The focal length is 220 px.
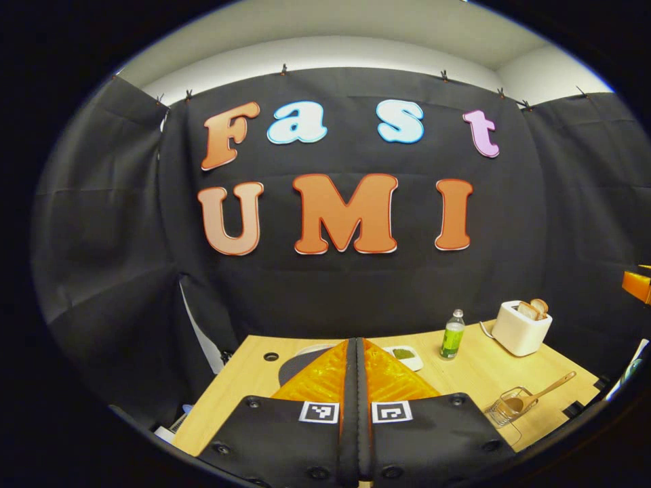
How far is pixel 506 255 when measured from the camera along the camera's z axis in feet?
2.269

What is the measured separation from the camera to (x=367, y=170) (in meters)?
0.716

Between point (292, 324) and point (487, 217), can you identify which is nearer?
point (487, 217)

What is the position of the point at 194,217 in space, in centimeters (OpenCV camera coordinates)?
(-61.5, -14.1, 87.6)

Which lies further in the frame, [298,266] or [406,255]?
[298,266]

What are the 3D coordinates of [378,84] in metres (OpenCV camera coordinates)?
(0.193, -0.763, 0.650)

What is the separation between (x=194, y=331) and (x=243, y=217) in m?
0.808

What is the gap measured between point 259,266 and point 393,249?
523 mm

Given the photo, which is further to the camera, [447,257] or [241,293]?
[241,293]

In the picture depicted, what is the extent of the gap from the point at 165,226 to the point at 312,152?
797 millimetres

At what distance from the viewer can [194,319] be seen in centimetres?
96.3

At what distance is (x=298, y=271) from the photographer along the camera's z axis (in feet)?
2.664

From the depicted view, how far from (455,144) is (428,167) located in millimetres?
185

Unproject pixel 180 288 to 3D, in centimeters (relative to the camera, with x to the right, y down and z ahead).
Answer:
(-74.1, 24.7, 89.9)

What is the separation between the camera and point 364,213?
73.7 centimetres

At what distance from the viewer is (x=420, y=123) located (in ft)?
2.162

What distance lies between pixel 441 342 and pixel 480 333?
0.606 ft

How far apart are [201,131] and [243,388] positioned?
1.160 meters

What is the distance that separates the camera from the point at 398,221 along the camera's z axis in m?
0.731

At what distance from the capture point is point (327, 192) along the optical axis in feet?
2.429

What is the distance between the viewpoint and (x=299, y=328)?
86.1 centimetres
